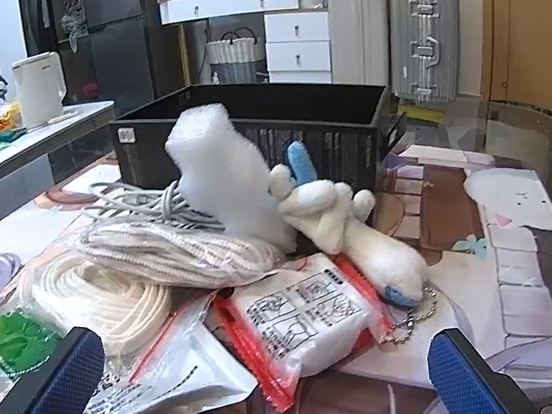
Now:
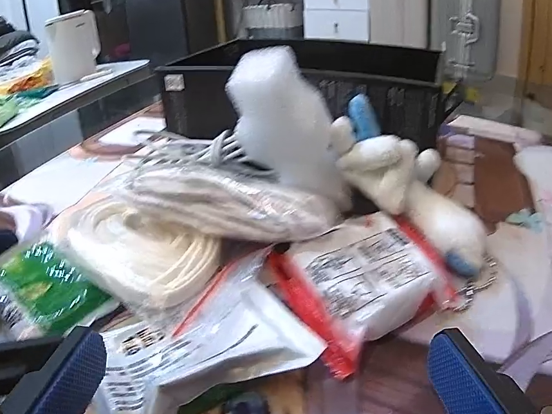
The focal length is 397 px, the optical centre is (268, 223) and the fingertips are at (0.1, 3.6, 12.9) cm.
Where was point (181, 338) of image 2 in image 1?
[135, 381]
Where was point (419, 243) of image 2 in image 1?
[355, 281]
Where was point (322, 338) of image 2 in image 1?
[262, 376]
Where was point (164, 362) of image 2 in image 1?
[120, 402]
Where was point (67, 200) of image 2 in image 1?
[34, 250]
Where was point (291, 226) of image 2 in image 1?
[230, 273]
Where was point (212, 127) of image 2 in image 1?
[164, 177]
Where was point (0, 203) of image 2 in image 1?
out of view
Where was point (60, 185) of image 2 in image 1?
[27, 235]
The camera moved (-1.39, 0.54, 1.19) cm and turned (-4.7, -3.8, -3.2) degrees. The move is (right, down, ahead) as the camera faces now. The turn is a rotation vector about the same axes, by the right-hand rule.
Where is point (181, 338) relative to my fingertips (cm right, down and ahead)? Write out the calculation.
In image 1: (135, 381)
Lens distortion: too large to triangulate
Estimated depth ~ 12.7 cm
Right of the camera ~ -2.9 cm
Down from the camera ~ 3.9 cm
From the fingertips = (right, down, depth) - fingertips = (-2.9, 3.9, 12.7) - (0.1, 3.6, 12.9) = (-3.0, 0.3, -0.2) cm
Would the fingertips close on that exact spot? maybe
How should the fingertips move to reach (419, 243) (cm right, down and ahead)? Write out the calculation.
In image 1: (355, 281)
Lens distortion: too large to triangulate
Estimated depth ~ 15.1 cm
Right of the camera ~ 6.1 cm
Down from the camera ~ 0.8 cm
From the fingertips = (right, down, depth) - fingertips = (6.1, 0.8, 15.1) - (0.1, 3.6, 12.9) = (6.0, -2.8, 2.2) cm
Would the fingertips close on that exact spot? no
